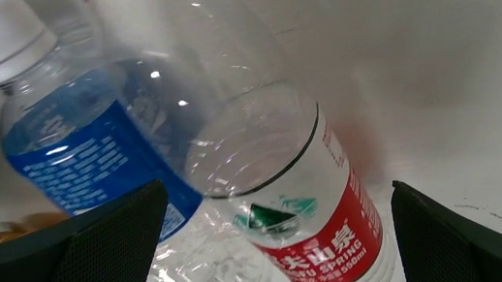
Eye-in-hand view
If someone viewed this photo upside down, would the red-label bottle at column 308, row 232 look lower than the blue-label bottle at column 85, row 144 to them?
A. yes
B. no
B
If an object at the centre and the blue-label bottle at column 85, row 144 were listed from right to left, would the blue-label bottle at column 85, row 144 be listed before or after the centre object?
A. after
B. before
A
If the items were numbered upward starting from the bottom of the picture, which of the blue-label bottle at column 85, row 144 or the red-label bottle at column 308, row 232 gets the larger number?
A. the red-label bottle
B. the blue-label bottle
B
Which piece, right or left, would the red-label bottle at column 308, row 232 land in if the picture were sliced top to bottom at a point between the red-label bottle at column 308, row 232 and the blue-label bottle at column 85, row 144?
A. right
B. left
A
